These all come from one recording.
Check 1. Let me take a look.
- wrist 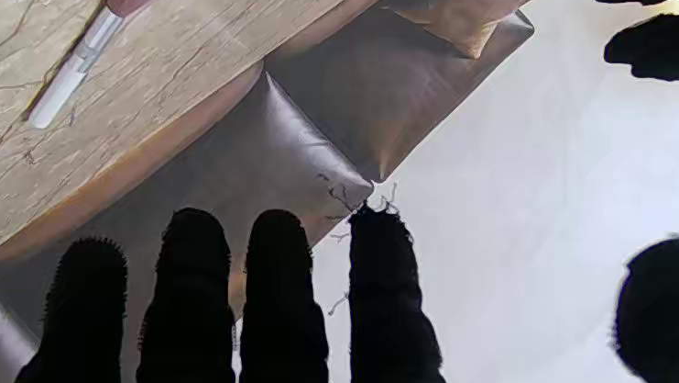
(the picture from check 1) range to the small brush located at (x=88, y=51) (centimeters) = 23.8
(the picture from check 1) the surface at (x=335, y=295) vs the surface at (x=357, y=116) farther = surface at (x=357, y=116)
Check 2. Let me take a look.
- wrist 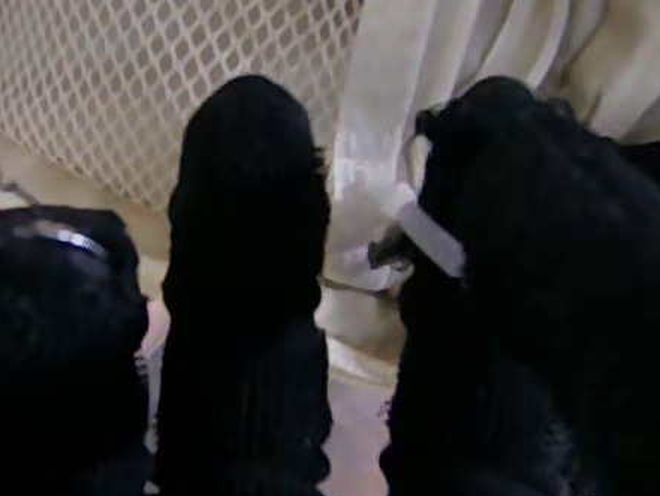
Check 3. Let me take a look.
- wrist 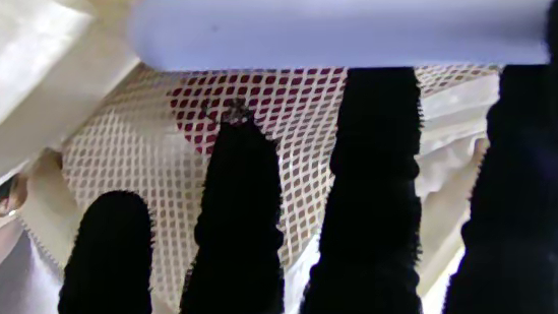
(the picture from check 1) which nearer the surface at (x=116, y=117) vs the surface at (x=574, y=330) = surface at (x=116, y=117)
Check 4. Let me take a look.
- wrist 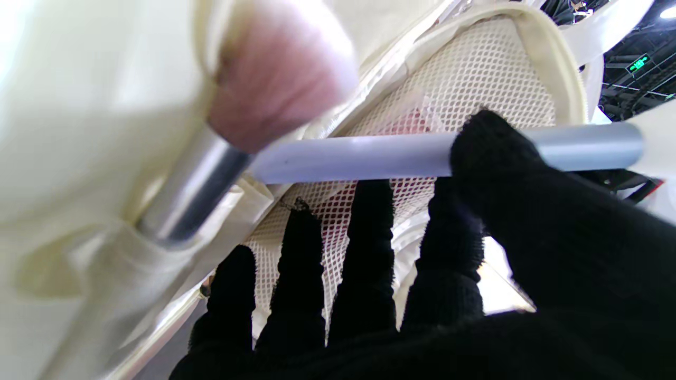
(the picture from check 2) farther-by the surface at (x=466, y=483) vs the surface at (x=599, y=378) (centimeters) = 3.7
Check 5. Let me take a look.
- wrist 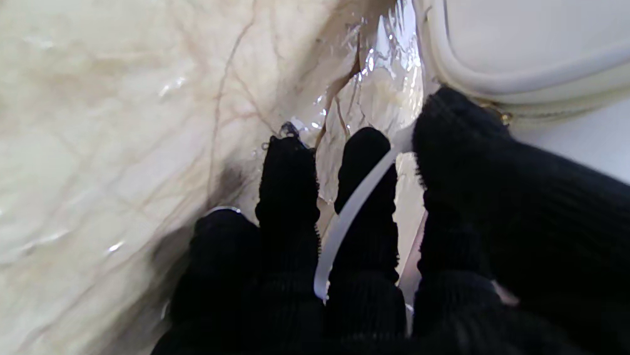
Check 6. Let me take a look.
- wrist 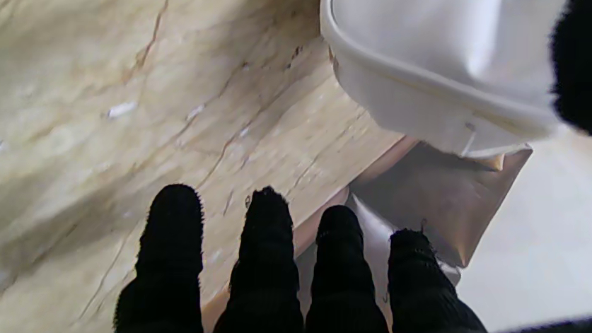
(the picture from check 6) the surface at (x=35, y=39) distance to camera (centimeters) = 12.9
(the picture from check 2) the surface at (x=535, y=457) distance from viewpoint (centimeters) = 11.1
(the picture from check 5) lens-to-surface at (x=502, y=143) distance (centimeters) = 6.2
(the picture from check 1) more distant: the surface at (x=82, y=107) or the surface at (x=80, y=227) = surface at (x=80, y=227)
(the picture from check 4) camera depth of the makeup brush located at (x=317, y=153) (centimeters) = 9.6
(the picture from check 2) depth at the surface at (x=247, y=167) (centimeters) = 10.6
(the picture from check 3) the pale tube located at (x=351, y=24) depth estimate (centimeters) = 9.3
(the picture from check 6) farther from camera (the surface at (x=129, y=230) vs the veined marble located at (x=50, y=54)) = surface at (x=129, y=230)
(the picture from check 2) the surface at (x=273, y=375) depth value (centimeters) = 10.9
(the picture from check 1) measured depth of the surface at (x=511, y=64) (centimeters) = 78.8
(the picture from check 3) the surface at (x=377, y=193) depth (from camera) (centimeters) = 11.8
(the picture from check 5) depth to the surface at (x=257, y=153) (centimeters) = 13.4
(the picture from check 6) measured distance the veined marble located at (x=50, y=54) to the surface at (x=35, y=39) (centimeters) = 0.8
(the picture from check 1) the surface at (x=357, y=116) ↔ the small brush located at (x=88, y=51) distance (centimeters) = 44.9
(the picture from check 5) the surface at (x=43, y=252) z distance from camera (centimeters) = 7.6
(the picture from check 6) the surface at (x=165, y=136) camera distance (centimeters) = 21.2
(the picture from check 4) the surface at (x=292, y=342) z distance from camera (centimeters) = 9.7
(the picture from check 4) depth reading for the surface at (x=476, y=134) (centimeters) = 7.7
